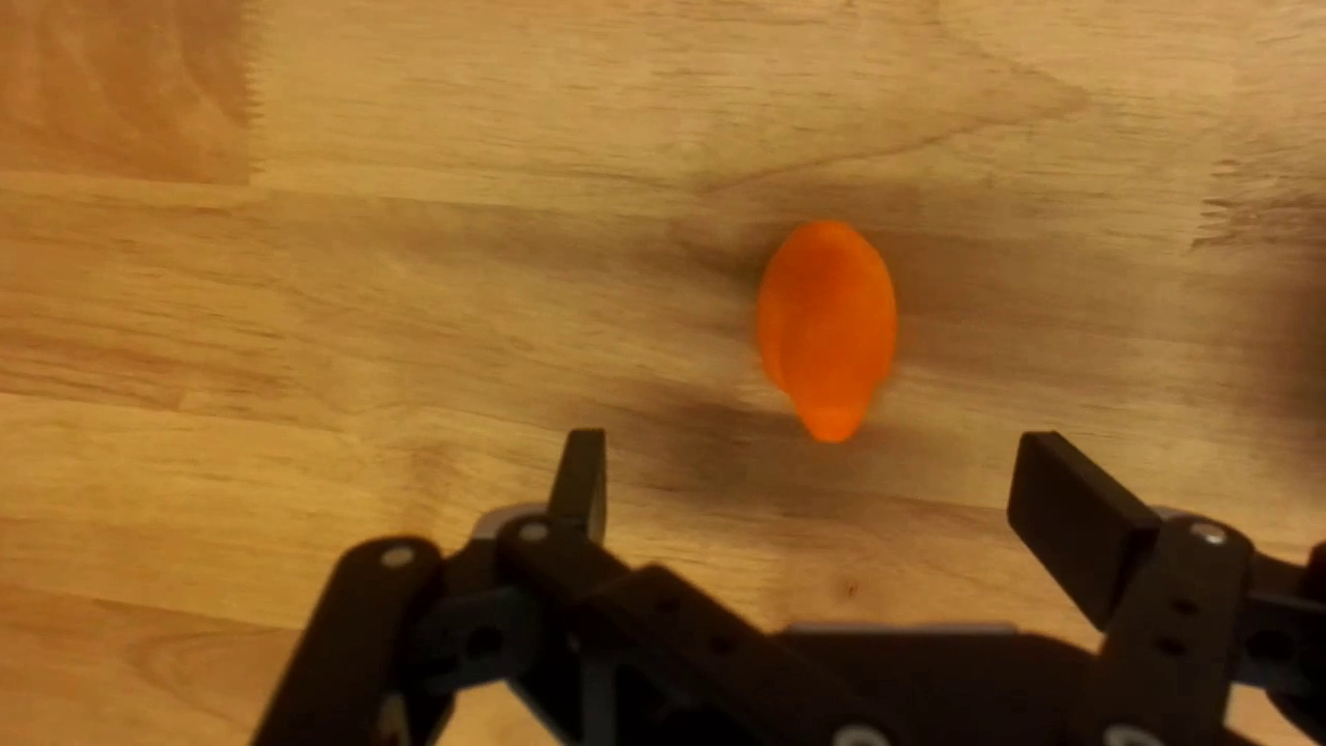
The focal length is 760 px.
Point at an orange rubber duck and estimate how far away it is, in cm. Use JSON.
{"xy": [829, 321], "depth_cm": 17.8}
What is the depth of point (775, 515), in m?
0.231
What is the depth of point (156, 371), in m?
0.255
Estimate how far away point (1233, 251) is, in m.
0.194
